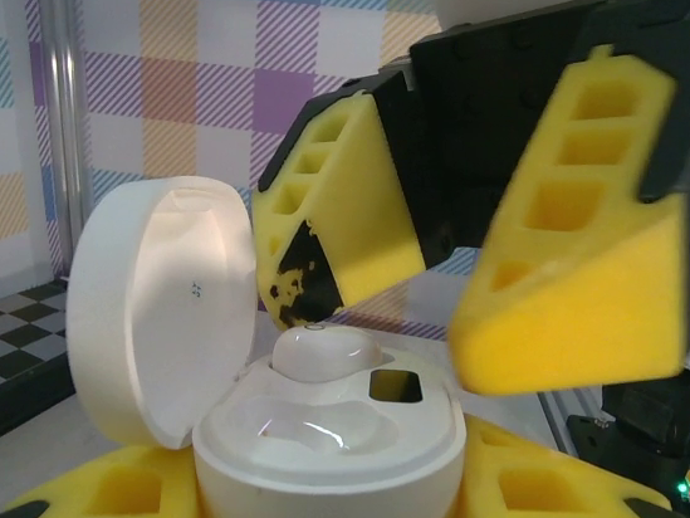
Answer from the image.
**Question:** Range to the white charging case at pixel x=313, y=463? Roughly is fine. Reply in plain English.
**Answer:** The white charging case at pixel x=313, y=463 sits about 56 mm away.

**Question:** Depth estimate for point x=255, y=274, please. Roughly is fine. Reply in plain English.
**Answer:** Maybe 110 mm.

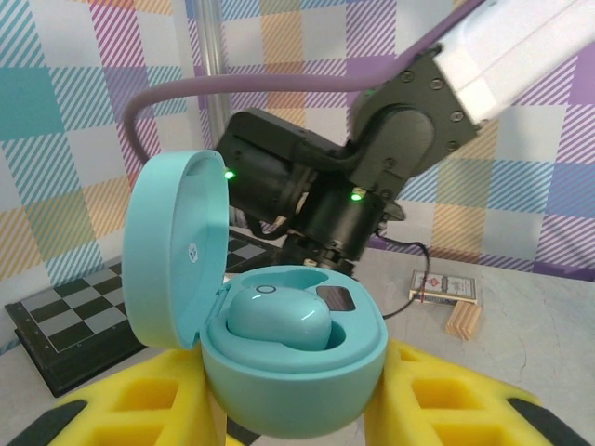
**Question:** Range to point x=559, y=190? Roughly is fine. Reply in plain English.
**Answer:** Point x=559, y=190 sits about 588 mm away.

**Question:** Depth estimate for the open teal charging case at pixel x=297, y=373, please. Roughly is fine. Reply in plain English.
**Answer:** Maybe 60 mm.

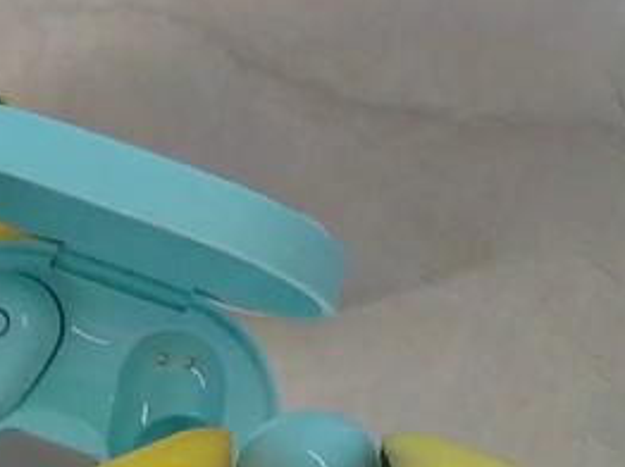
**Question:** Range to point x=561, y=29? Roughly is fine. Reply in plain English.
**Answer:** Point x=561, y=29 sits about 418 mm away.

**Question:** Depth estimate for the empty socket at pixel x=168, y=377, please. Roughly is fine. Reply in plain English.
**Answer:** Maybe 135 mm.

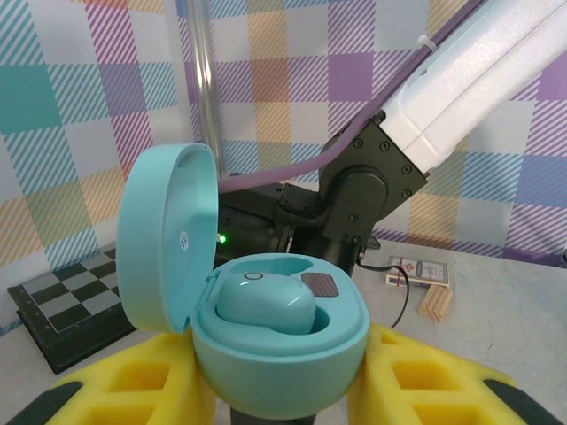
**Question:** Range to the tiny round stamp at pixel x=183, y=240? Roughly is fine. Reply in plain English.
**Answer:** The tiny round stamp at pixel x=183, y=240 sits about 87 mm away.

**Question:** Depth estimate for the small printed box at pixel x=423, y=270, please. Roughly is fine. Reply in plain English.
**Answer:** Maybe 534 mm.

